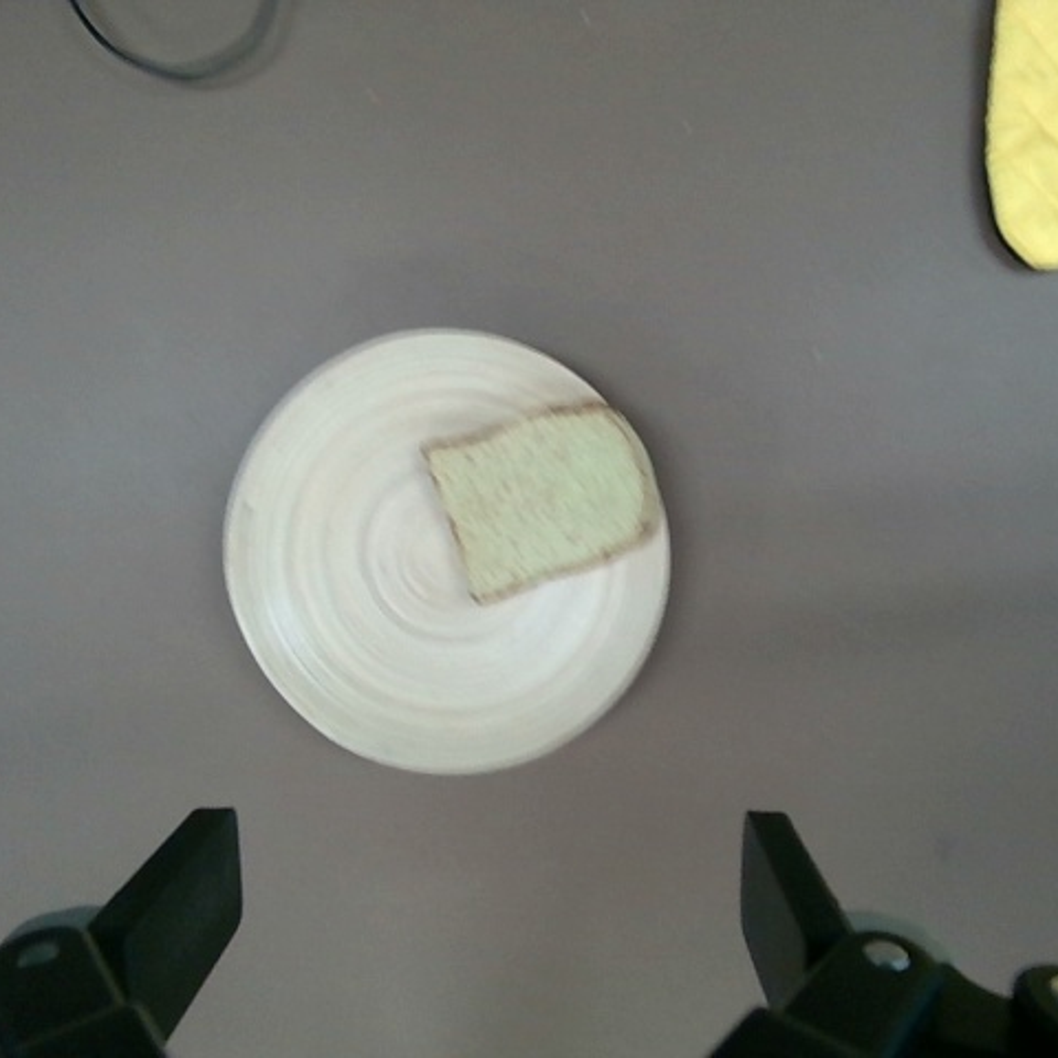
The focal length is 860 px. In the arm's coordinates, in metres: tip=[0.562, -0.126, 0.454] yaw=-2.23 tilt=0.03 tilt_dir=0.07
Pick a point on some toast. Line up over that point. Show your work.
Toast: at (543, 503)
Going straight down, the gripper lands at: (543, 584)
Error right in the picture ≈ 0.001 m
Error up in the picture ≈ 0.058 m
Picture right, in the arm's axes = (cos(yaw), sin(yaw)) = (cos(-2.23), sin(-2.23)) = (-0.612, -0.790)
Picture up, in the arm's axes = (-sin(yaw), cos(yaw)) = (0.790, -0.612)
Move = error right · picture right + error up · picture up = 0.001 · (-0.612, -0.790) + 0.058 · (0.790, -0.612) = (0.045, -0.036) m
Target = tip + move = (0.562, -0.126) + (0.045, -0.036) = (0.607, -0.162) m
Length of the move = √(0.045² + (-0.036)²) = 0.058 m
Lined up to begin with (within 0.02 m)? 0.058 ≥ 0.02, so no
